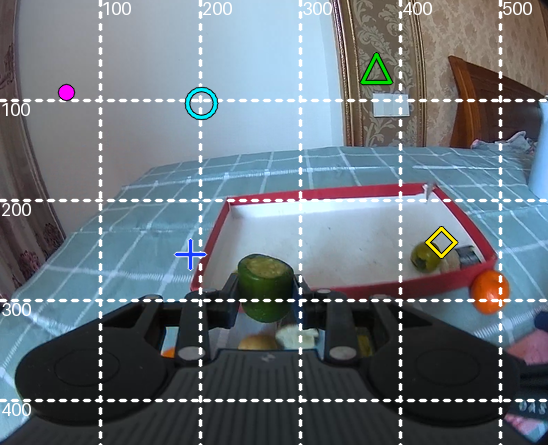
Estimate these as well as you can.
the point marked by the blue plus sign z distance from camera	32.2 centimetres
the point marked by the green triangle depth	75.9 centimetres
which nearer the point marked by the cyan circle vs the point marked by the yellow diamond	the point marked by the yellow diamond
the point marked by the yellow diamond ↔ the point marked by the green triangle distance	76.7 centimetres
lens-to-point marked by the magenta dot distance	62.8 centimetres
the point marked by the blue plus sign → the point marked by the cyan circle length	66.3 centimetres
